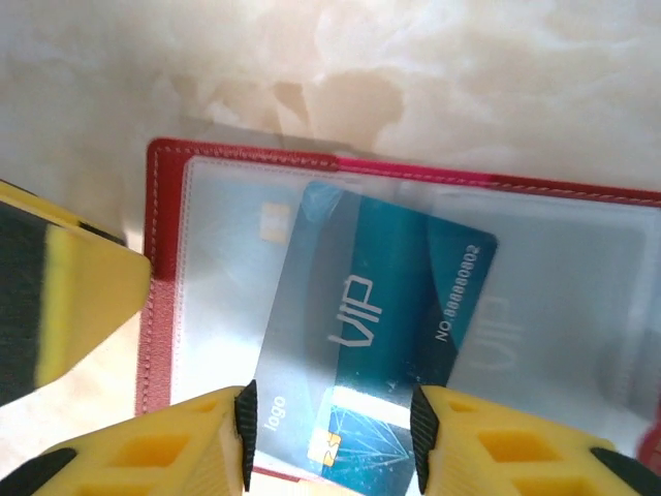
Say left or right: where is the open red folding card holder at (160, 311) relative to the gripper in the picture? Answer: Left.
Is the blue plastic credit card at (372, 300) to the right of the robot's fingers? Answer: Yes.
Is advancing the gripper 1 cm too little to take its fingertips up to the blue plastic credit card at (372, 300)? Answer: Yes.
